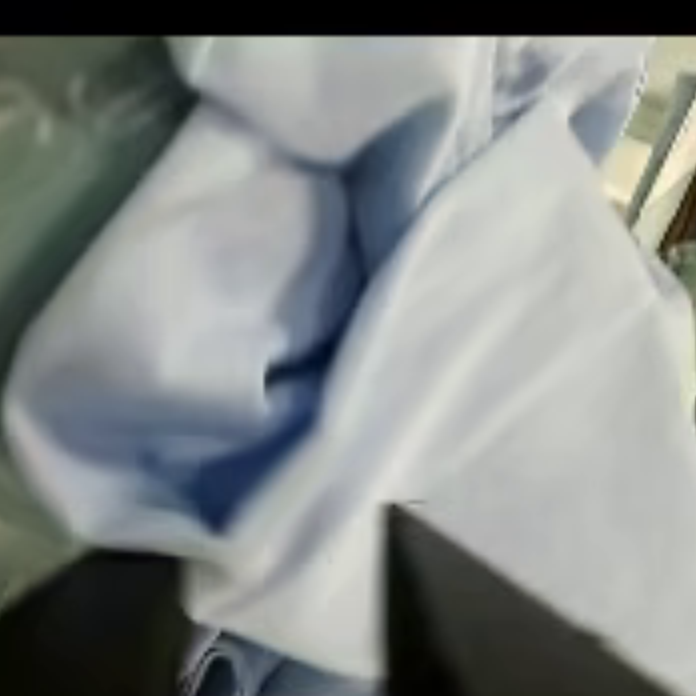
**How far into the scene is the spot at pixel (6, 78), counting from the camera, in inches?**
4.9 in

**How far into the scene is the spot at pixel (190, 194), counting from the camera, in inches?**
6.5 in

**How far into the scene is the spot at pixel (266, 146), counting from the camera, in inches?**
7.1 in

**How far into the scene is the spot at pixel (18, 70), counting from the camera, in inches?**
5.0 in

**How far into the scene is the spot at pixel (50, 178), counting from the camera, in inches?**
5.6 in

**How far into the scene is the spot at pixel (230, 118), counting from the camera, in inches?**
6.7 in

